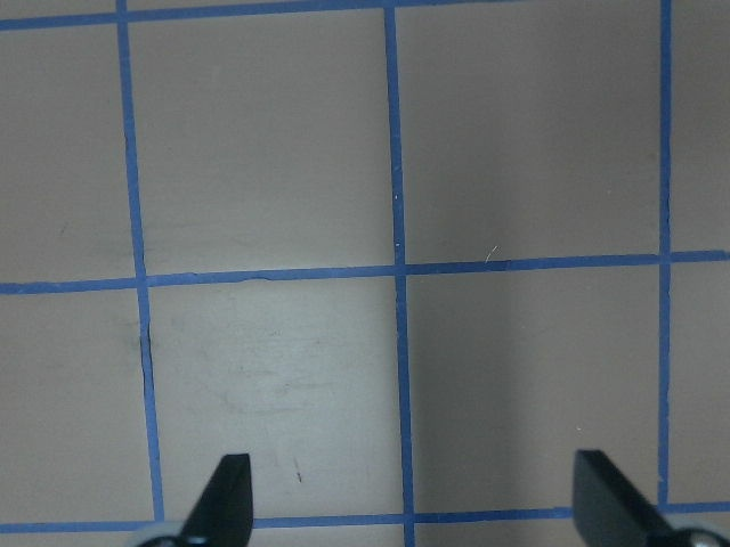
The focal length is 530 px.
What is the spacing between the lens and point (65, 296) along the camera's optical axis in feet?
1.626

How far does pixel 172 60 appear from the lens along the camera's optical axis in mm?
476

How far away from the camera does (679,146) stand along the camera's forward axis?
1.549 feet

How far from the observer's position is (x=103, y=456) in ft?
1.664

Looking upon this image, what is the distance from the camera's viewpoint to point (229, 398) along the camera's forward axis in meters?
0.500

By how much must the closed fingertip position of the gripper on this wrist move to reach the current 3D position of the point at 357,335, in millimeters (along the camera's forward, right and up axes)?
(332, -23, -1)

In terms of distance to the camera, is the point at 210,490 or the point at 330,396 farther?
the point at 330,396

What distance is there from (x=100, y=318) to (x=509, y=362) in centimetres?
38.5

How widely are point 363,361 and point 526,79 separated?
0.296 m

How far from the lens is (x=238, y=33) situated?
473mm

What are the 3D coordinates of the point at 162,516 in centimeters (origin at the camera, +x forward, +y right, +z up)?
(51.1, -20.1, -23.7)

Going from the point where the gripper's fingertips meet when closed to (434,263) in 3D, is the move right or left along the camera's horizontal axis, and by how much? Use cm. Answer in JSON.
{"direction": "right", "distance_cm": 4.7}

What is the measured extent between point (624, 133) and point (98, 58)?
1.574 ft

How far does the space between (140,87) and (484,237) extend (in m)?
0.341

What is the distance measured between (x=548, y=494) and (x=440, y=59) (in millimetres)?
415

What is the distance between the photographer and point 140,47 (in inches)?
18.75

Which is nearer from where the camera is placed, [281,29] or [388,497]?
[281,29]

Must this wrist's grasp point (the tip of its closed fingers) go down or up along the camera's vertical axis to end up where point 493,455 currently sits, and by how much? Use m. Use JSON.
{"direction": "down", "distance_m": 0.114}

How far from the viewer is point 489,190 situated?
18.87 inches

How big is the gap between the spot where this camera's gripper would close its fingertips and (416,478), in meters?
0.370

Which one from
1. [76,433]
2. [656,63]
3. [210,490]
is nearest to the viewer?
[210,490]

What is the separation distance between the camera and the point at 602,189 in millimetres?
477

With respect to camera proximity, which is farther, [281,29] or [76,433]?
[76,433]

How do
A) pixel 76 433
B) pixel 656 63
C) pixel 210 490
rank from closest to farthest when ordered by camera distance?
pixel 210 490
pixel 656 63
pixel 76 433

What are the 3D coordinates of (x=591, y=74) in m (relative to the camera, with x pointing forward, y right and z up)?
(0.469, 0.197, 0.177)

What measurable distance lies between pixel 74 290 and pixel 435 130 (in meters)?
0.367

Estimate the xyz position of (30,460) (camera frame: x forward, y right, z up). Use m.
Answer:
(0.509, -0.330, -0.183)
